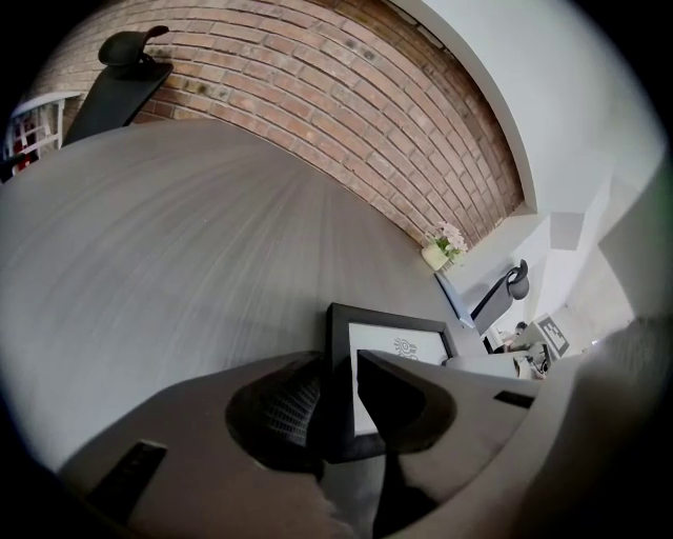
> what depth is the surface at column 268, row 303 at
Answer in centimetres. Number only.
11.2
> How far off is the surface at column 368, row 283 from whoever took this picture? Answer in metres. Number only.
0.216
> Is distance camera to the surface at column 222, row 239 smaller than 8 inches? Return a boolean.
True
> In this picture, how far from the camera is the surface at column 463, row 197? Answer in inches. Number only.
24.0
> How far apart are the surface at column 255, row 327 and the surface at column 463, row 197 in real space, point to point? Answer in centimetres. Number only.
92.3
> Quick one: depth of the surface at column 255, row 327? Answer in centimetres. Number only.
9.5
